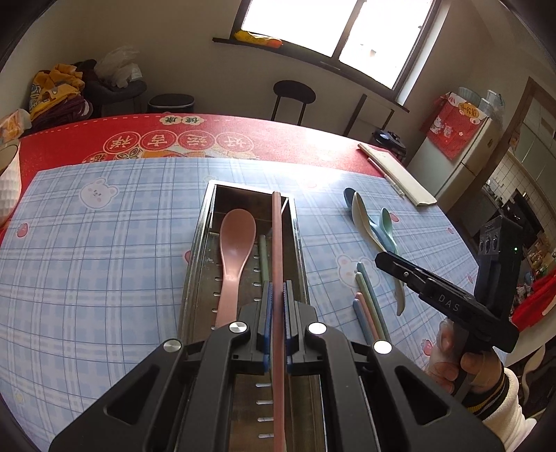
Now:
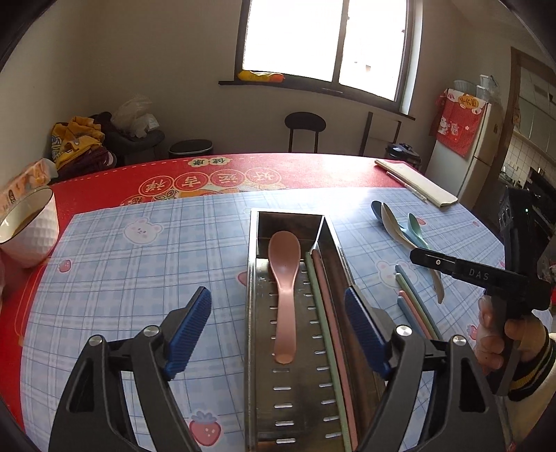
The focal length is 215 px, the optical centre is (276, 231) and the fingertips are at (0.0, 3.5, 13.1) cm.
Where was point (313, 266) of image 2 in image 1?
[266, 252]
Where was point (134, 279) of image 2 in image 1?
[83, 248]
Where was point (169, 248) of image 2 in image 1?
[121, 214]
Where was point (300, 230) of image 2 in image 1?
[260, 208]
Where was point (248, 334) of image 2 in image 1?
[182, 322]
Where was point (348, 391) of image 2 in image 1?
[283, 394]
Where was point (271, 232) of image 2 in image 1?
[228, 208]
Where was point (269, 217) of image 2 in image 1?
[227, 192]
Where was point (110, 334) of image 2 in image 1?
[58, 308]
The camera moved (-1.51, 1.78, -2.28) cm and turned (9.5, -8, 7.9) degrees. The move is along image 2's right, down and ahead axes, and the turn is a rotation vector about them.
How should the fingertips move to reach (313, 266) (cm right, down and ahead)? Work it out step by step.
In image 1: (266, 252)
Lens distortion: small
With the camera's turn undone = (266, 252) rotated by (-9.5, 8, -7.9) degrees = (302, 288)
Disparity in y = 288 − 266 = 22 px
Pixels from centre = 288 − 231 = 57 px
Depth = (focal length × move down − pixels from centre × move ahead) ÷ disparity = (215 × 1.78 − 57 × (-2.28)) ÷ 22 = (382.7 − (-129.96)) ÷ 22 = 512.66 ÷ 22 = 23.3 cm
Right of the camera = (x − centre x) × depth ÷ focal length = (313 − 276) × 23.3 ÷ 215 = 4.0 cm
Down from the camera = (y − centre y) × depth ÷ focal length = (266 − 231) × 23.3 ÷ 215 = 3.8 cm
From the fingertips = (right, down, depth) − fingertips = (4.0, 3.8, 23.3) − (0.0, 3.5, 13.1) = (4.0, 0.3, 10.2) cm
Between the fingers? no
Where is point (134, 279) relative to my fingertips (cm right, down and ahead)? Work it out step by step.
In image 1: (83, 248)
Lens distortion: too large to triangulate
Estimated depth ≈ 19.9 cm
Right of the camera ≈ -16.0 cm
Down from the camera ≈ 5.4 cm
From the fingertips = (right, down, depth) − fingertips = (-16.0, 5.4, 19.9) − (0.0, 3.5, 13.1) = (-16.0, 1.9, 6.8) cm
Between the fingers? no
